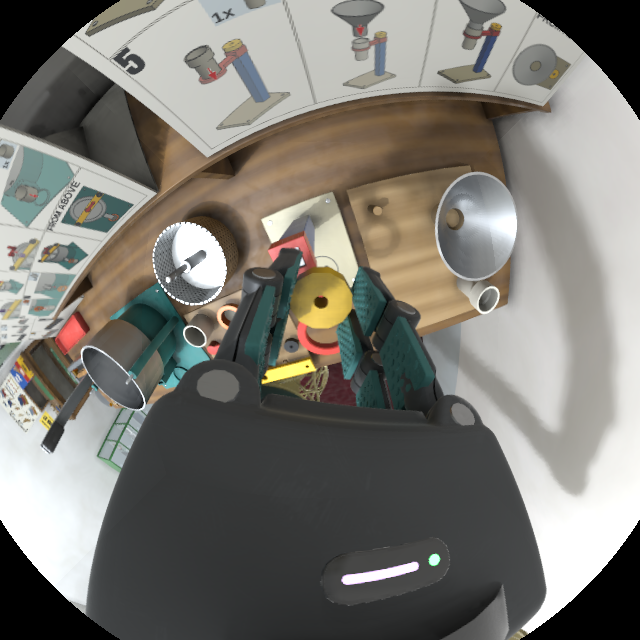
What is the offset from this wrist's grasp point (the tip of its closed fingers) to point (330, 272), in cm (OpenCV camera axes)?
(0.5, -2.0, -0.3)

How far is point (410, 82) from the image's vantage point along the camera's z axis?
110mm

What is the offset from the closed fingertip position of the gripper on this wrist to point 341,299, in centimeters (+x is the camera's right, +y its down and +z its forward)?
(1.2, -0.5, 0.4)

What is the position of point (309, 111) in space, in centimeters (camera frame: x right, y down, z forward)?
(-0.9, -18.7, 14.3)

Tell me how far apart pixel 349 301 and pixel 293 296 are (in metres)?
0.033

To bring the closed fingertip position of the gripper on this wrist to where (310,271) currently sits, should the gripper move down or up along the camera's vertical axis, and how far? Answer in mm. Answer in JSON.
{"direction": "up", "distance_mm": 21}

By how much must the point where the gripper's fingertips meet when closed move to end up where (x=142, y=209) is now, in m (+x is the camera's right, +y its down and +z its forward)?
(-0.200, -0.117, 0.049)

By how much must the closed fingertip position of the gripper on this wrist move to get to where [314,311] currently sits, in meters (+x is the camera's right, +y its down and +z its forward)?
(-0.004, 0.002, 0.009)

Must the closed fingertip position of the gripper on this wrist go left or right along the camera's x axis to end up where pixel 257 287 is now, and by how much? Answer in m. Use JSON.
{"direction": "left", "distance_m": 0.023}

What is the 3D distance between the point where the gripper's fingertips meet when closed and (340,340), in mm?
28

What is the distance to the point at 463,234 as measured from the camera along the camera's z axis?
28.8cm

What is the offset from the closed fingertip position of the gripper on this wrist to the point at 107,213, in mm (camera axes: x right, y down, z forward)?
(-227, -106, 17)

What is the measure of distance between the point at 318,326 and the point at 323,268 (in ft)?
0.120

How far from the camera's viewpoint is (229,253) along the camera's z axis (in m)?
0.323

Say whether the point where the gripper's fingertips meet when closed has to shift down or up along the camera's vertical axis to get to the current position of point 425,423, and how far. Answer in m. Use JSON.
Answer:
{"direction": "down", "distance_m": 0.030}

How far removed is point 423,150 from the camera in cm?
26.9

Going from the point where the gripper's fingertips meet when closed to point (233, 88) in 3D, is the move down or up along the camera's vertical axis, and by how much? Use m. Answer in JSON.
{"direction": "up", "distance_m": 0.158}

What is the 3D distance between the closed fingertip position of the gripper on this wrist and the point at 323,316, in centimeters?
1.1

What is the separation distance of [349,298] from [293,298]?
1.30 inches

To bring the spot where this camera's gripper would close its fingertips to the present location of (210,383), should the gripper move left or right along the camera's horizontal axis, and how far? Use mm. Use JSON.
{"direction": "left", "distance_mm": 21}
